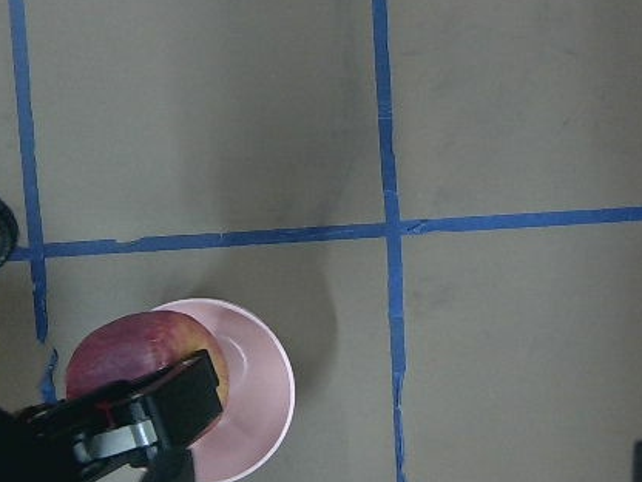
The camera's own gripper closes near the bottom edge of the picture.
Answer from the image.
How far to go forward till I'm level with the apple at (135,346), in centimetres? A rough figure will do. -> about 20 centimetres
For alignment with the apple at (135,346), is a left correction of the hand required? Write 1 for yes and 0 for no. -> 1
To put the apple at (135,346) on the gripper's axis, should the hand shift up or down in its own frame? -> down
